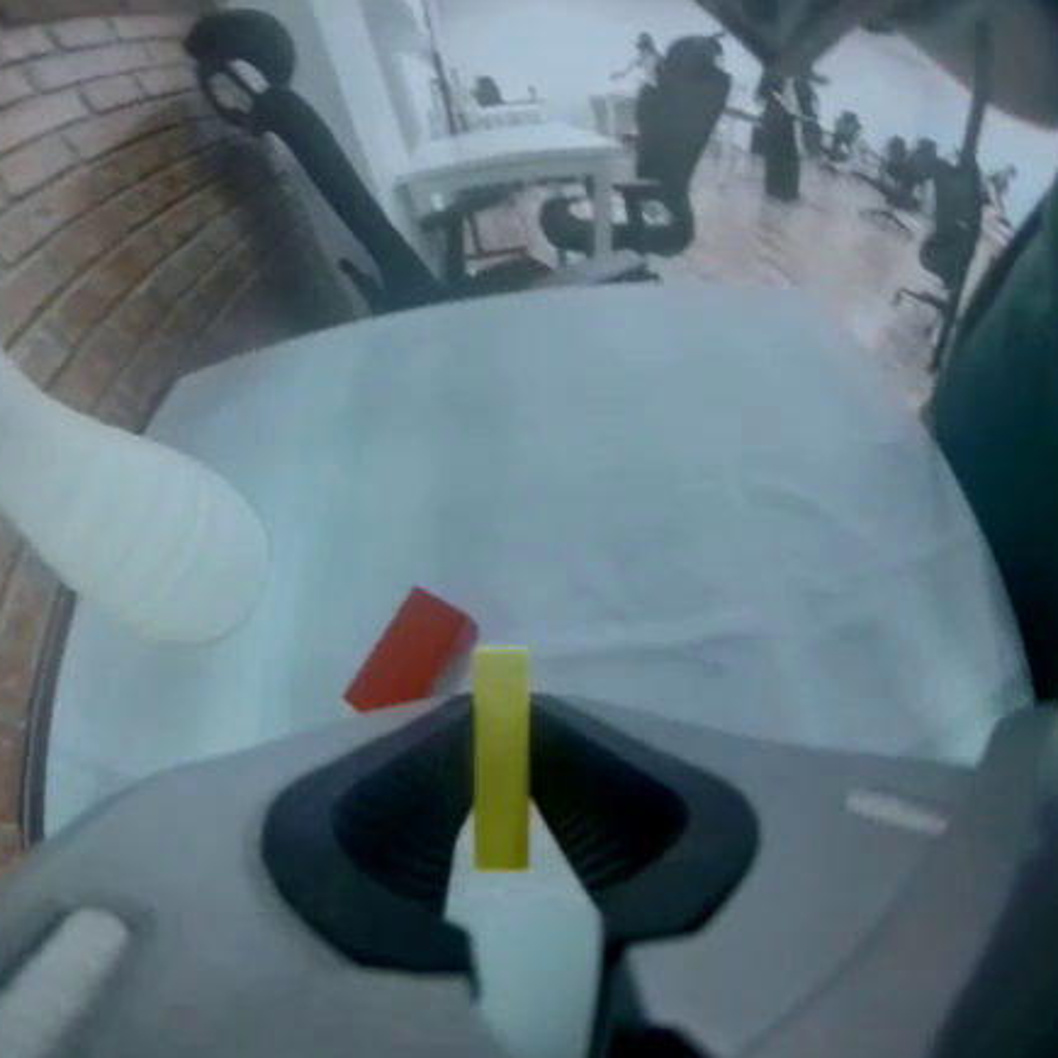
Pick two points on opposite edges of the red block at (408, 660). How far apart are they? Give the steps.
Physical size ≈ 3.4 cm
Edges: (377, 639), (440, 681)
Size in the image = √((440 − 377)² + (681 − 639)²) = 76 px
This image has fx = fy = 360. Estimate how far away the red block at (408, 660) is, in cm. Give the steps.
Depth = focal length × physical size ÷ size in the image = 360 × 3.4 ÷ 76 = 16.1 cm
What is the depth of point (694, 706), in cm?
14.7
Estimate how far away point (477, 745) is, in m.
0.098
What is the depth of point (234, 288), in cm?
50.5
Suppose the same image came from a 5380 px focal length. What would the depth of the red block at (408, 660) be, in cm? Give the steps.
Depth = focal length × physical size ÷ size in the image = 5380 × 3.4 ÷ 76 = 240.7 cm
